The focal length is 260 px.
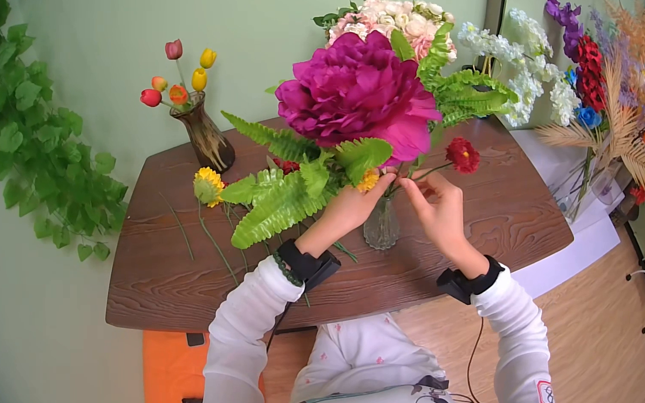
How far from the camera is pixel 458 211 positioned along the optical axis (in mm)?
295

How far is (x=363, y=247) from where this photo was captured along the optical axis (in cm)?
49.8

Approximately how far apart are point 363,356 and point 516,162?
614 mm

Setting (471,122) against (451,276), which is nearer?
(451,276)

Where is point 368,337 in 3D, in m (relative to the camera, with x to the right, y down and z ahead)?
(0.099, 0.304, 0.526)

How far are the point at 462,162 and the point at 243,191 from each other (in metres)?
0.239

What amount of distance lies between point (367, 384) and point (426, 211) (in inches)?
14.59

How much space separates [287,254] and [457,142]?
0.798 ft

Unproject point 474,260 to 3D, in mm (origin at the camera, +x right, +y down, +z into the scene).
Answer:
(198, 78, 295)

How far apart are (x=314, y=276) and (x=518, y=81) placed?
74.3cm

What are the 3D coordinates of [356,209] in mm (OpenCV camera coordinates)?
(44, 11, 335)

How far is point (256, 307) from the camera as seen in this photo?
30.9 cm

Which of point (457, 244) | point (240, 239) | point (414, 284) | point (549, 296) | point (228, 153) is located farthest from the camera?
point (549, 296)

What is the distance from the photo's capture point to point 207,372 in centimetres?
25.5

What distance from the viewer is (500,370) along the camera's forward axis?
245 millimetres

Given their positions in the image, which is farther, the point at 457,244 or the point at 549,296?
the point at 549,296

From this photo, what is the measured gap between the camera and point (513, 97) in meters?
0.218

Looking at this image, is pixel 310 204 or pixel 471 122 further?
pixel 471 122

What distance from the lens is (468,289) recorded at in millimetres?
324

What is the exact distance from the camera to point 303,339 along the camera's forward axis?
3.464ft

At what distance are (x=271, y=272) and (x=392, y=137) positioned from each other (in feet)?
0.711

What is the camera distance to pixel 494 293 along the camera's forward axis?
0.929ft

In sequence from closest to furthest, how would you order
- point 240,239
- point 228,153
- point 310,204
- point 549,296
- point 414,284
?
point 240,239 < point 310,204 < point 414,284 < point 228,153 < point 549,296
